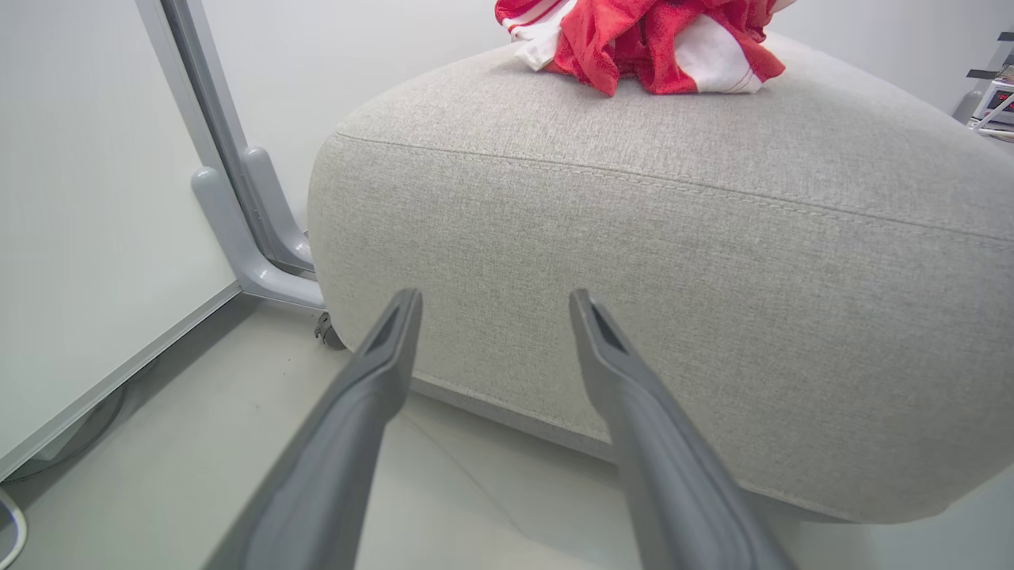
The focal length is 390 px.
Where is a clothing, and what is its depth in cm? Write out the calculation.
Location: (650, 39)
Opposite edges: (521, 48), (764, 48)
Size in pixels = 764 - 521 = 243 px
Actual size ≈ 17.8 cm
Depth = focal length * actual size / size in pixels = 390 * 17.8 / 243 = 28.6 cm
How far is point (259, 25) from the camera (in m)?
0.506
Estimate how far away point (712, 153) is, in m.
0.225
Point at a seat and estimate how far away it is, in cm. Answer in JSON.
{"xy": [634, 237], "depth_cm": 22.7}
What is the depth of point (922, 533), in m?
0.350
